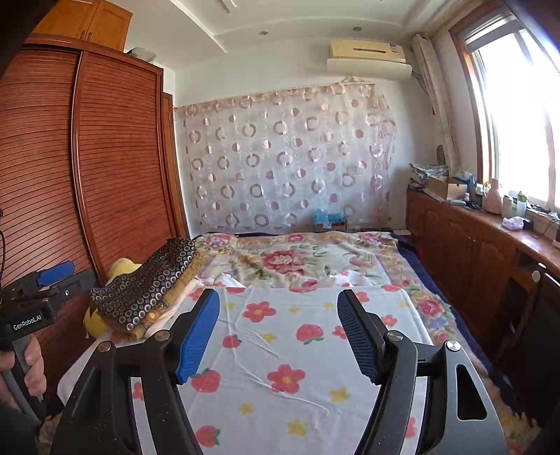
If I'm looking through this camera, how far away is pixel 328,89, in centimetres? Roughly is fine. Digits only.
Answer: 170
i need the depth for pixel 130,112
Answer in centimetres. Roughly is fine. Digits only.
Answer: 86
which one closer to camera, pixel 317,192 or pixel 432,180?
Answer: pixel 432,180
